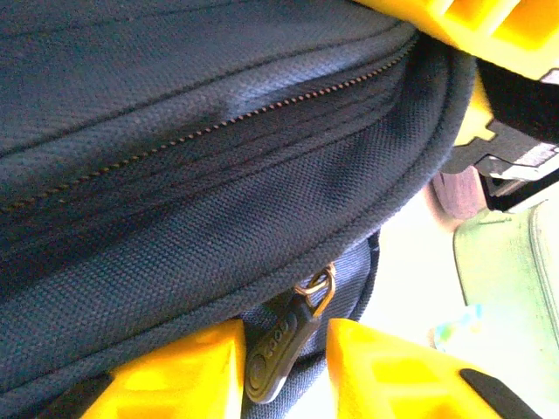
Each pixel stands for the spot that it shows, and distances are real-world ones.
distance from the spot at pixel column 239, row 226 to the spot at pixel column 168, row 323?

0.9 inches.

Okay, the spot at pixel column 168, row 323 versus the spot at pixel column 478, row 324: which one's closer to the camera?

The spot at pixel column 168, row 323.

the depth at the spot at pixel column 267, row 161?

2.7 inches.

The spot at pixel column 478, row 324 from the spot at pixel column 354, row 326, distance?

14.7 inches.

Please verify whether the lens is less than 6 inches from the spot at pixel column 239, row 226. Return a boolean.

True

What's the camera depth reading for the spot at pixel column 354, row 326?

3.3 inches.

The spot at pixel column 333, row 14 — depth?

2.7 inches.

